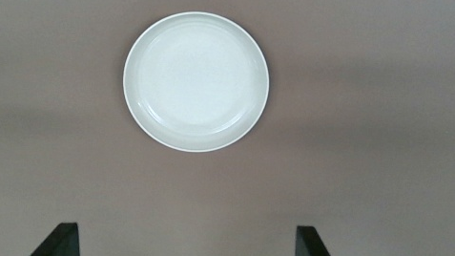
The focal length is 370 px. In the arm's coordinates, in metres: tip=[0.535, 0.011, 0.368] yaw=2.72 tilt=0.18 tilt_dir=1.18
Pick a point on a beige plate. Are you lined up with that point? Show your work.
Beige plate: pixel (196, 81)
Spot straight below the gripper: (203, 65)
Gap right in the picture ≈ -0.011 m
Gap up in the picture ≈ -0.022 m
Picture right, in the arm's axes = (cos(yaw), sin(yaw)) = (cos(2.72), sin(2.72)) = (-0.912, 0.409)
Picture up, in the arm's axes = (-sin(yaw), cos(yaw)) = (-0.409, -0.912)
Move = gap right × picture right + gap up × picture up = -0.011 × (-0.912, 0.409) + (-0.022) × (-0.409, -0.912) = (0.019, 0.016) m
Goal = tip + move = (0.535, 0.011) + (0.019, 0.016) = (0.554, 0.027) m
Length of the move = √(0.019² + 0.016²) = 0.025 m
Lined up (within 0.02 m)? 0.025 ≥ 0.02, so no
